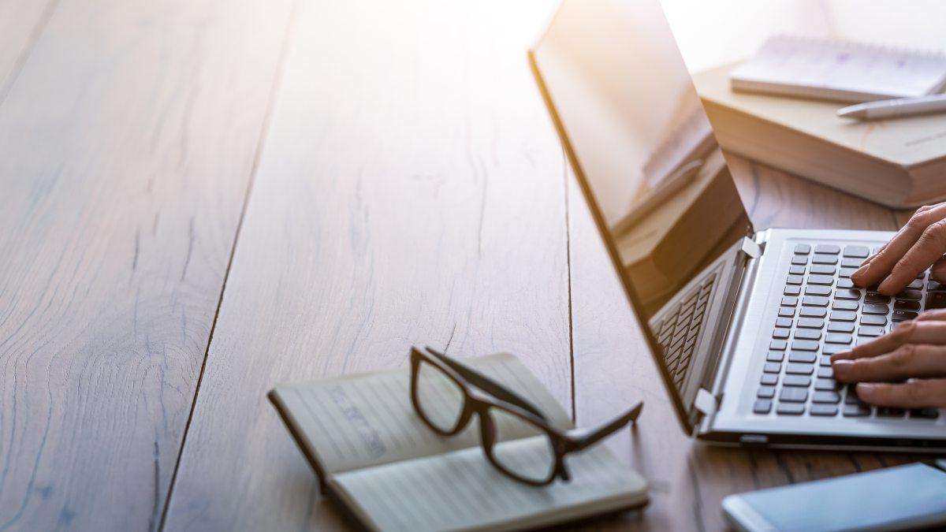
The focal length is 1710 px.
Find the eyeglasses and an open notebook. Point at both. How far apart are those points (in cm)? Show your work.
Eyeglasses: at (497, 419), depth ~ 109.7 cm
Open notebook: at (436, 465), depth ~ 105.3 cm
Gap in the image plane ~ 4.5 cm
Depth gap = 109.7 - 105.3 = 4.4 cm
Straight-line distance = sqrt(gap in the image plane**2 + depth gap**2) = sqrt(4.5**2 + 4.4**2) = 6.3 cm
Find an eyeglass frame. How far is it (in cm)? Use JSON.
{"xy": [509, 404], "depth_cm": 105.7}
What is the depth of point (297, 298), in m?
1.331
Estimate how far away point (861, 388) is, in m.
1.105
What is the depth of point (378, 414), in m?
1.098
